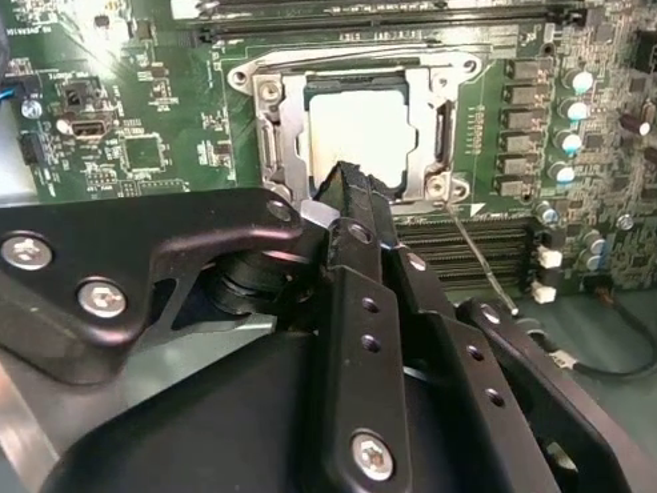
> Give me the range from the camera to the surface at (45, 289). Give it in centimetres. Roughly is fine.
Somewhere near 7 centimetres.
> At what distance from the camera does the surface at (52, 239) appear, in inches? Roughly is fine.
The surface at (52, 239) sits about 3 inches away.
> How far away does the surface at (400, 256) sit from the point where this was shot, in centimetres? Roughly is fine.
Estimated at 13 centimetres.
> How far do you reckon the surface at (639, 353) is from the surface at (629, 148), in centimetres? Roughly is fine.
About 9 centimetres apart.
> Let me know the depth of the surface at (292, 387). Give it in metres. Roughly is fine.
It's 0.08 metres away.
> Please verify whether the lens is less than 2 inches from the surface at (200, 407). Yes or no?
no
